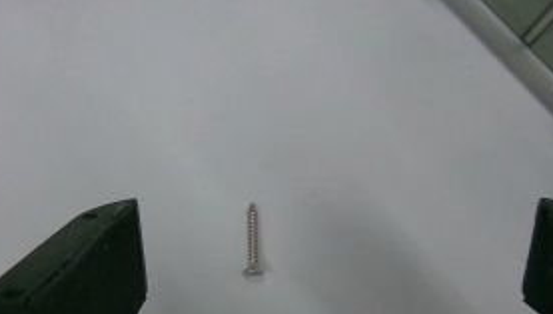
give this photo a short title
lone screw between gripper fingers
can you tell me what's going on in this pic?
a single small screw is lying on a plain pale surface, with parts of a gripper showing at both sides.
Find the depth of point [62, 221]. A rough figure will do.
15 cm
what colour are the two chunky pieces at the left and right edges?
they're black.
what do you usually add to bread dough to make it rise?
yeast
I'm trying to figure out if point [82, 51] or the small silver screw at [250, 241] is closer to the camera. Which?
The small silver screw at [250, 241]
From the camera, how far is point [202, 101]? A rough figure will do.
16 cm
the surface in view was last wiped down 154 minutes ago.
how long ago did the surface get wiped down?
154 minutes ago
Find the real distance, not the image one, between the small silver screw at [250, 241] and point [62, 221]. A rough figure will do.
7 cm
